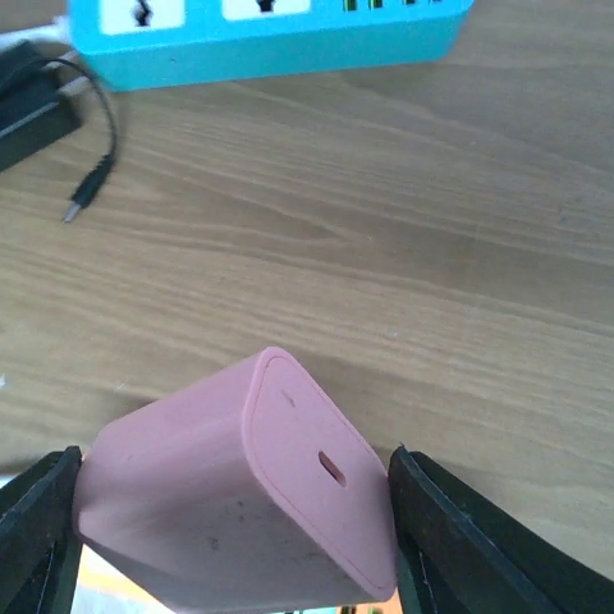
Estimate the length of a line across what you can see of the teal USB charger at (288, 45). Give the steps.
True span ≈ 15.4 cm
Endpoints: (73, 45), (450, 45)
Apparent span = 450 - 73 = 377 px
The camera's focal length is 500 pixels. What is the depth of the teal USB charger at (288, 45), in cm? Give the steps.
Distance from the camera = focal length · true span / apparent span = 500 · 15.4 / 377 = 20.4 cm
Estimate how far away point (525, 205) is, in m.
0.206
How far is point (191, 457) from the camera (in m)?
0.073
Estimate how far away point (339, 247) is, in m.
0.215
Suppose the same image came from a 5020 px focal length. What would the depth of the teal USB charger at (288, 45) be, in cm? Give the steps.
Distance from the camera = focal length · true span / apparent span = 5020 · 15.4 / 377 = 205.1 cm
